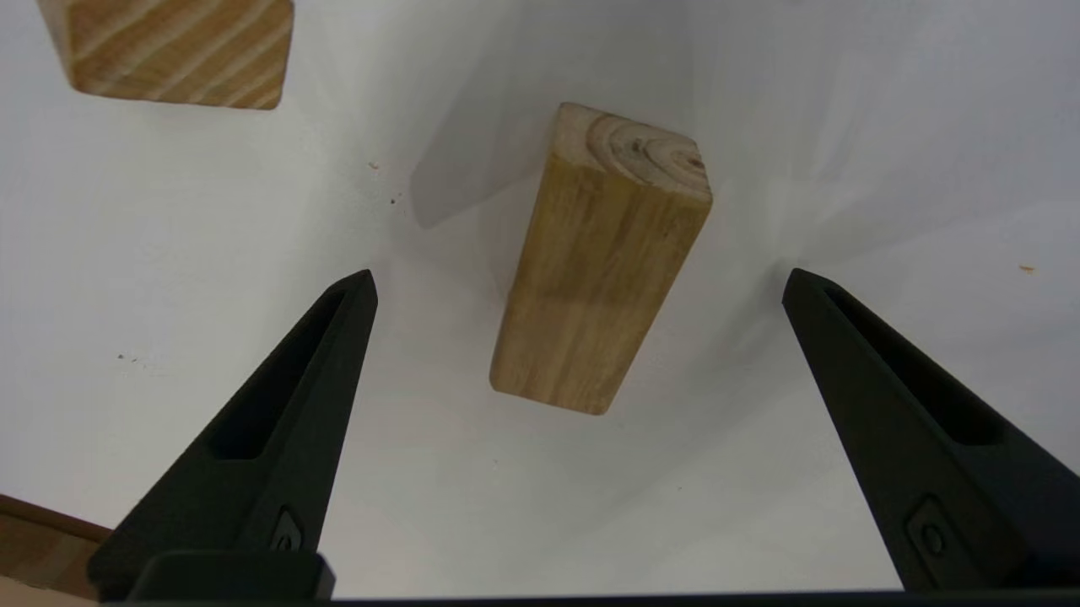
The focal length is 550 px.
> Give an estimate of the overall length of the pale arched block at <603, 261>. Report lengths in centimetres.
6.5 cm.
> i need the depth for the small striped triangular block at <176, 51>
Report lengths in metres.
0.101 m.
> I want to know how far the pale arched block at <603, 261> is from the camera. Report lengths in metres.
0.102 m.
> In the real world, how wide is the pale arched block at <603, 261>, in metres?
0.029 m.
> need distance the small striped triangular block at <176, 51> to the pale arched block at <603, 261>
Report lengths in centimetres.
8.9 cm.
